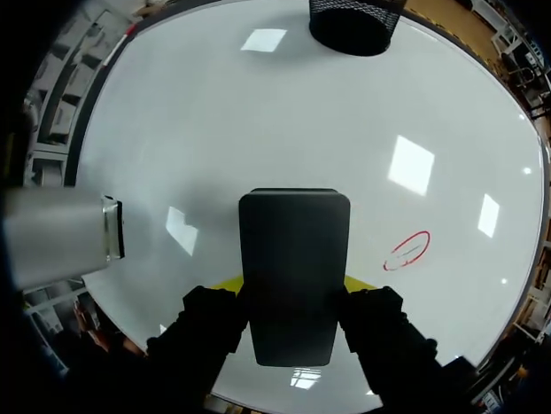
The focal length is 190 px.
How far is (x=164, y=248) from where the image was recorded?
0.512 ft

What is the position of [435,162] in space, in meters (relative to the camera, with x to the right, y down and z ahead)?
(0.128, -0.036, 0.106)

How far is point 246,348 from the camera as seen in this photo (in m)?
0.147

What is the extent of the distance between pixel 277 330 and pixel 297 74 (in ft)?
0.592

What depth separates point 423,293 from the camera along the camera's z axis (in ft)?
0.365

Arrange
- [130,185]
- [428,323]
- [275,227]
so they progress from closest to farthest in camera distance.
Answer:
[275,227] → [428,323] → [130,185]

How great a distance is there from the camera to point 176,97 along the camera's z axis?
146 mm

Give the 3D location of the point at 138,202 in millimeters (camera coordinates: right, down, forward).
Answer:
(-147, -5, 160)

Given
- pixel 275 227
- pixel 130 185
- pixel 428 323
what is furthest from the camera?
pixel 130 185

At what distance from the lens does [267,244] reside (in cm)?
8.2

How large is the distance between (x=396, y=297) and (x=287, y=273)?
5.4 centimetres

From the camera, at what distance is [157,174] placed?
153mm

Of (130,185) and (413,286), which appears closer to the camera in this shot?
(413,286)

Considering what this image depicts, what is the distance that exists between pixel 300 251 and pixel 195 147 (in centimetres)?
12.3

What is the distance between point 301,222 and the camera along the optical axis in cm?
7.9

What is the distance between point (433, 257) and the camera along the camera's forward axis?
4.30 inches

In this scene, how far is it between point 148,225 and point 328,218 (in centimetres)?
17.4

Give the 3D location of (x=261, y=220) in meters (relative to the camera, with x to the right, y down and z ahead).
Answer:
(-0.006, 0.006, 0.081)

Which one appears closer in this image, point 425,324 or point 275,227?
point 275,227

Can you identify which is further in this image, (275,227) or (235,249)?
(235,249)

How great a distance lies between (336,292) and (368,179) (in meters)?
0.081

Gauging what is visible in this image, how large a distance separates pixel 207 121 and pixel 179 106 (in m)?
0.044

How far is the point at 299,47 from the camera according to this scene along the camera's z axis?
122 mm
